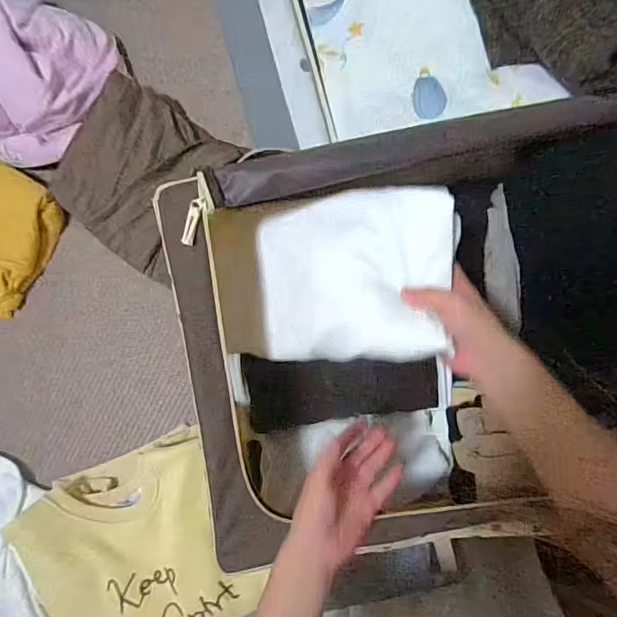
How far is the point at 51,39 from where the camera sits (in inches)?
25.71

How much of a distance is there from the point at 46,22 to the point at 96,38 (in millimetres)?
62

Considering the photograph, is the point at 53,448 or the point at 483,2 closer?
the point at 483,2

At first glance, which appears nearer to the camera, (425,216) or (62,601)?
(425,216)

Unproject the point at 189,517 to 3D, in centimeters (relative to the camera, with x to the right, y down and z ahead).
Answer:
(-17.6, 31.1, 65.4)

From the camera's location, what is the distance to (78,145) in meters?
0.66

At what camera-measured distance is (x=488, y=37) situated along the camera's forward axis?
2.081 feet

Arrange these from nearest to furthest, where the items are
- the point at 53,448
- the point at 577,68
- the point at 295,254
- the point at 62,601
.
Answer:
the point at 295,254 < the point at 577,68 < the point at 62,601 < the point at 53,448

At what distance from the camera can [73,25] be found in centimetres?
67.1

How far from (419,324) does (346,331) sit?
0.247ft

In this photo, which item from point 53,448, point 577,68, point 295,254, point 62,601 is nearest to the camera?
point 295,254

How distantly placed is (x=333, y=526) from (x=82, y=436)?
1.767ft

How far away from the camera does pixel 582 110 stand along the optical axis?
0.43m

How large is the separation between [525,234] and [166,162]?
481 millimetres

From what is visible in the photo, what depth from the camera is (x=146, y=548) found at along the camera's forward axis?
65.8cm

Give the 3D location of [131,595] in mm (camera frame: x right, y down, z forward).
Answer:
(-260, 421, 640)

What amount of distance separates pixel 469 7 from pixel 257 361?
21.78 inches

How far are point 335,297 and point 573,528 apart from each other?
31.9 cm

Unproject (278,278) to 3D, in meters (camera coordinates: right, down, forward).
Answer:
(-0.034, -0.032, 0.514)

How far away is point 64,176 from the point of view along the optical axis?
2.230 ft

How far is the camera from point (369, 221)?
1.417 ft

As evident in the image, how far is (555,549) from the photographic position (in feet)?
1.39

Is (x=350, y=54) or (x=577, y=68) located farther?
(x=350, y=54)
